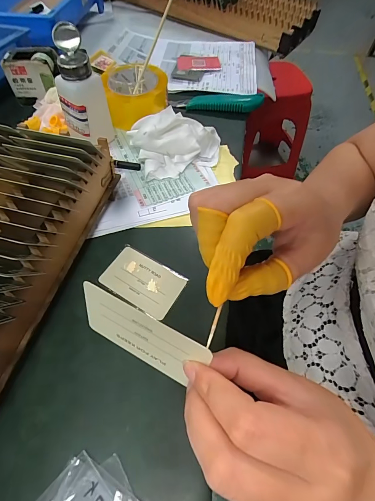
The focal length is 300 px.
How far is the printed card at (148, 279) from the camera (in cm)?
32.3
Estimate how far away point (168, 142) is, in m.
0.387
